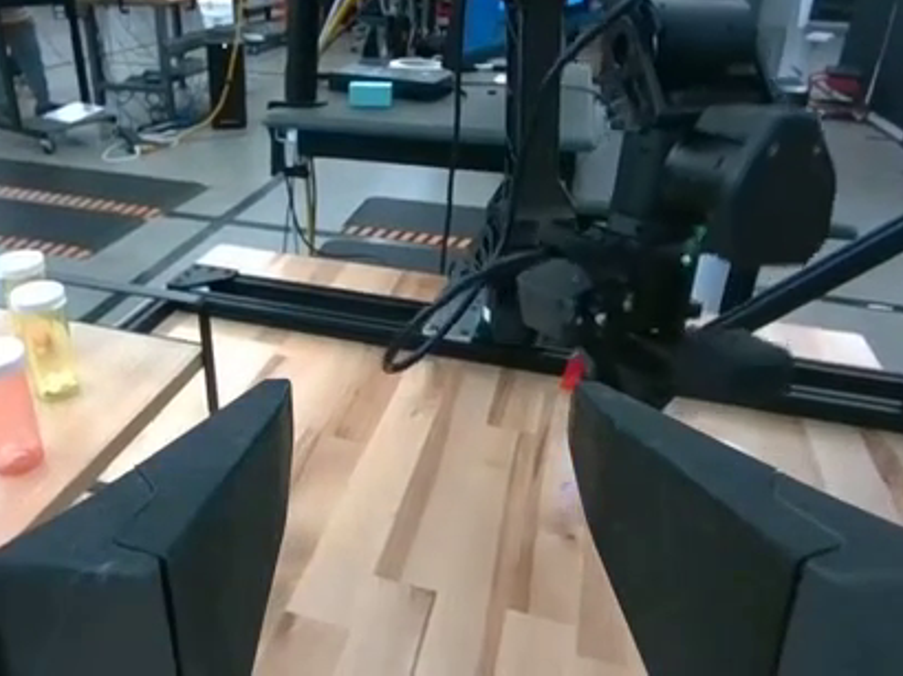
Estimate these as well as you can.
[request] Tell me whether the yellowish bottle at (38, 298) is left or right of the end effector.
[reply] Left.
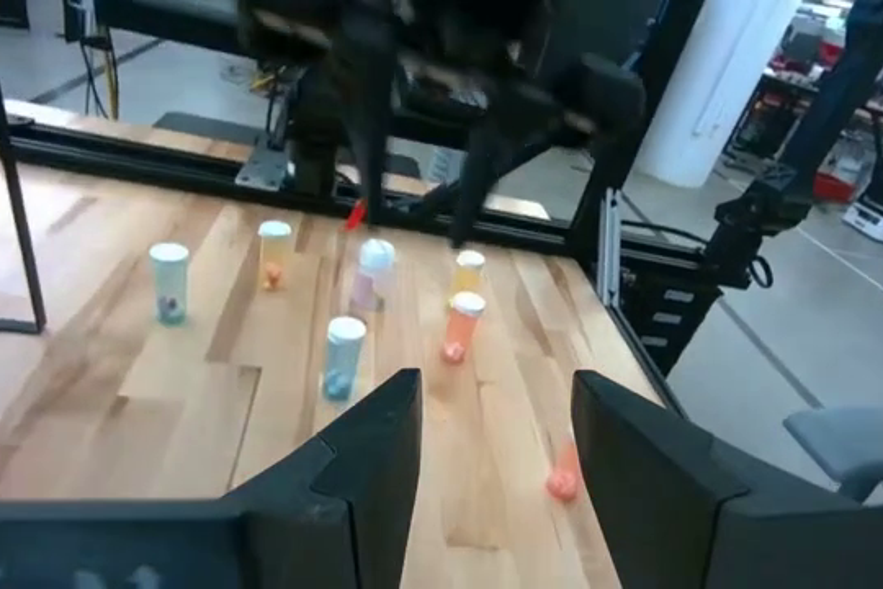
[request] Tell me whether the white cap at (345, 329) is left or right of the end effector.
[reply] Left.
